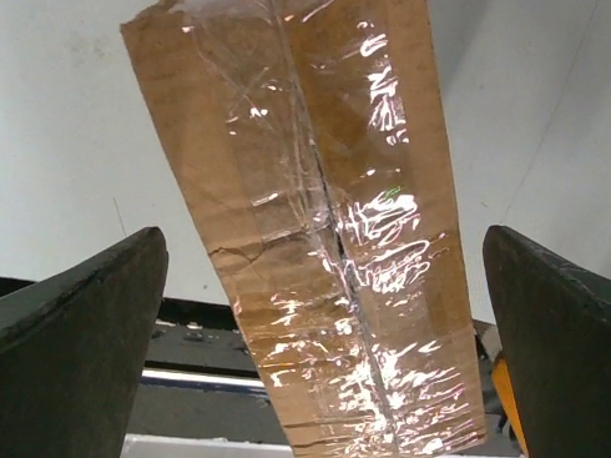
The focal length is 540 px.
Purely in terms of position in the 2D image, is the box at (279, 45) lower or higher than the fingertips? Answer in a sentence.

The box at (279, 45) is higher in the 2D image.

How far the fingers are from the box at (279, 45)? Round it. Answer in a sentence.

From the fingertips, the distance to the box comes to 5 cm.

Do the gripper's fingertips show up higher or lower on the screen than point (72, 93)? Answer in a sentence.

In the frame, the gripper's fingertips appear lower than point (72, 93).

